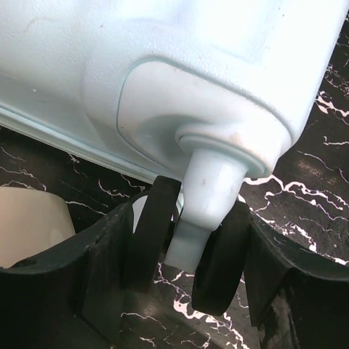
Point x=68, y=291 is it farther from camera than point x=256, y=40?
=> No
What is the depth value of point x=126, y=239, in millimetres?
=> 122 mm
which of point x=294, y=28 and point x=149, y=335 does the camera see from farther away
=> Point x=149, y=335
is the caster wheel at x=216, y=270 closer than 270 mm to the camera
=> Yes
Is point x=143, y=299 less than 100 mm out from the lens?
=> No
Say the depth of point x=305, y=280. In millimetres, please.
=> 64 mm
